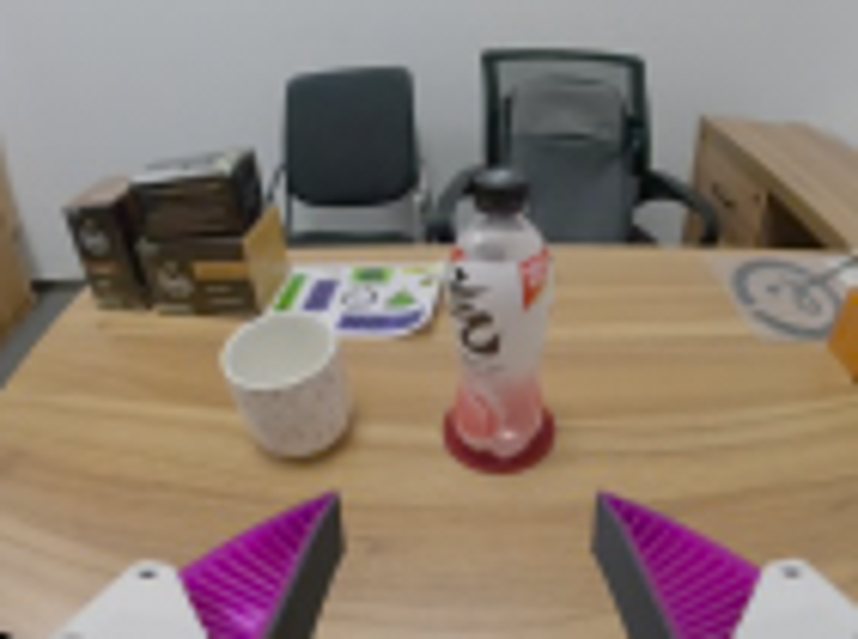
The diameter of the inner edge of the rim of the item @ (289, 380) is 0.083 meters.
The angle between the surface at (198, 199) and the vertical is 1 degree.
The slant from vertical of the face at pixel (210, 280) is 2 degrees.
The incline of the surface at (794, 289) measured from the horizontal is 0 degrees.
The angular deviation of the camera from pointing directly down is 54 degrees.
